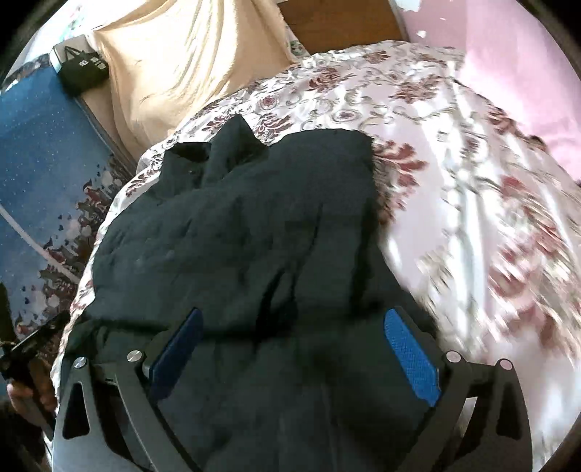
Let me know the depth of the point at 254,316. Approximately 6.6 inches.
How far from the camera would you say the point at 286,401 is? Approximately 4.9 inches.
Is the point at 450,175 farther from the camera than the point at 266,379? Yes.
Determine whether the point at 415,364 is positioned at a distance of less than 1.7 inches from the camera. No.
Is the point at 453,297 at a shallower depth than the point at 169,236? Yes.
